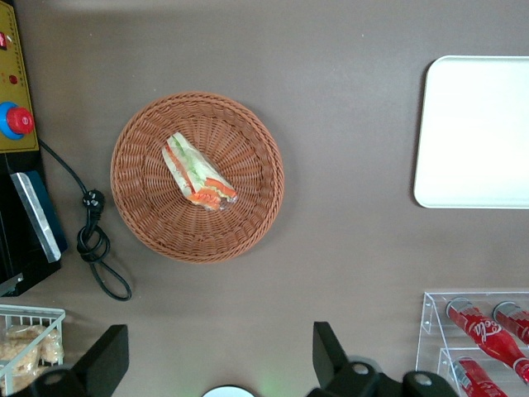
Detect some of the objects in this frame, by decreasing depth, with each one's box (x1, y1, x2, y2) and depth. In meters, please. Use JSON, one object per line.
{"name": "clear plastic bin", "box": [416, 291, 529, 397], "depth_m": 0.665}
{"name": "white plastic basket", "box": [0, 305, 65, 395], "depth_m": 0.642}
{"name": "packaged bread", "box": [6, 324, 64, 364], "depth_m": 0.629}
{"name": "packaged bread", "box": [0, 339, 41, 375], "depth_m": 0.601}
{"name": "round wicker basket", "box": [111, 92, 284, 263], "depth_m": 0.587}
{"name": "white rectangular tray", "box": [414, 56, 529, 208], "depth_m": 0.581}
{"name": "red soda bottle", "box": [446, 298, 529, 384], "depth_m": 0.540}
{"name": "wrapped sandwich", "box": [162, 132, 237, 210], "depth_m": 0.470}

